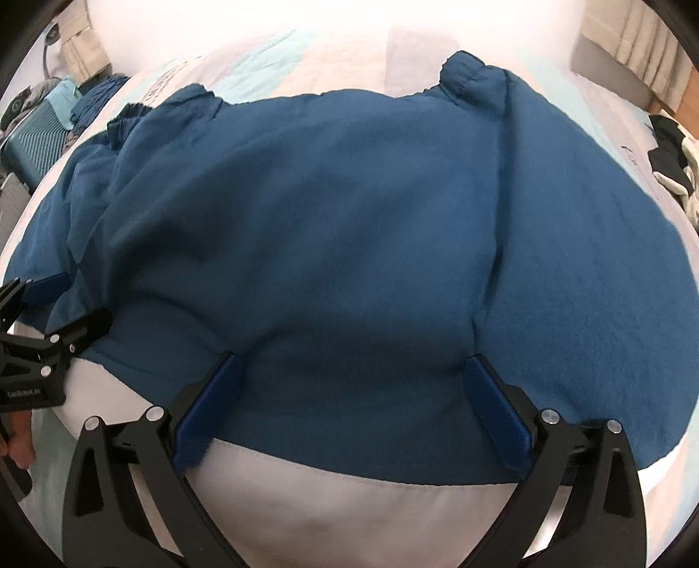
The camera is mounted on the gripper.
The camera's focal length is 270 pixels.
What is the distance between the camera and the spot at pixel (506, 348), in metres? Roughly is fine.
~0.10 metres

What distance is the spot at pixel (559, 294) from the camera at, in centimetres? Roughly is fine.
~10 centimetres

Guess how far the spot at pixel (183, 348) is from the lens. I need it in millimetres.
~108 millimetres

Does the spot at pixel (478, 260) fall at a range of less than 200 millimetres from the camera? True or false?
True

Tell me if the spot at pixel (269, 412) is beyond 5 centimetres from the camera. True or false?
True

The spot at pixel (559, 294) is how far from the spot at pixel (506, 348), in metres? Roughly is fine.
~0.04 metres

